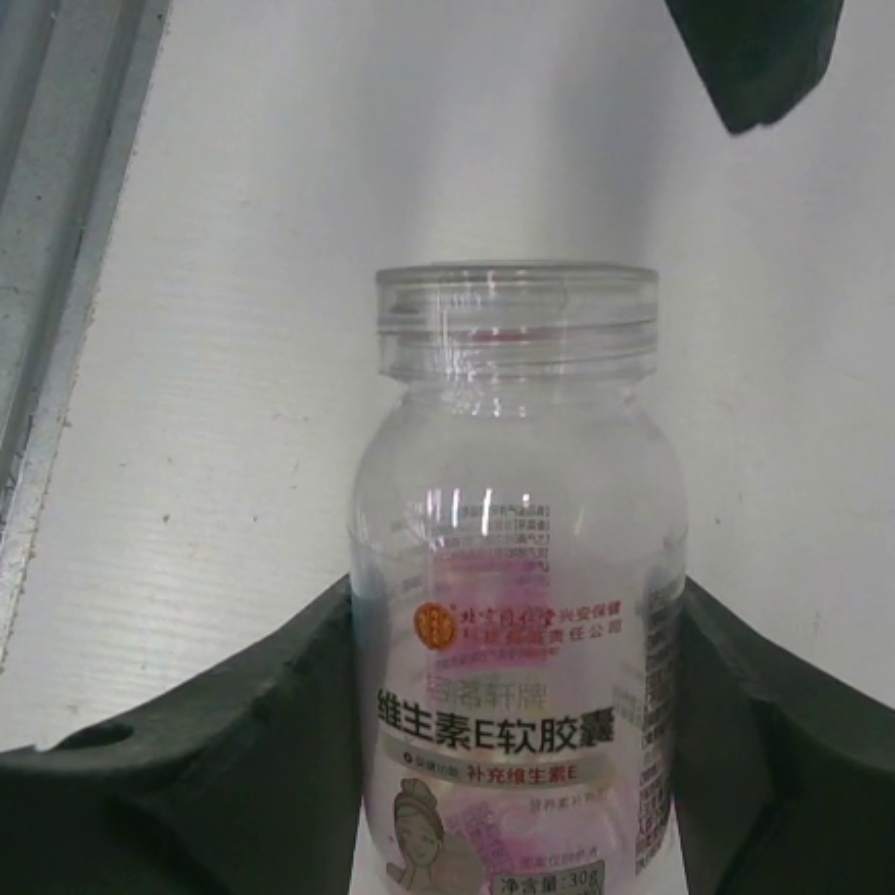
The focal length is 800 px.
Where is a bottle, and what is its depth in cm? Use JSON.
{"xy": [517, 526], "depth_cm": 9.8}
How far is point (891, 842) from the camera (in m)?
0.05
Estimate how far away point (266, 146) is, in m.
0.29
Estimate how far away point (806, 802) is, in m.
0.07
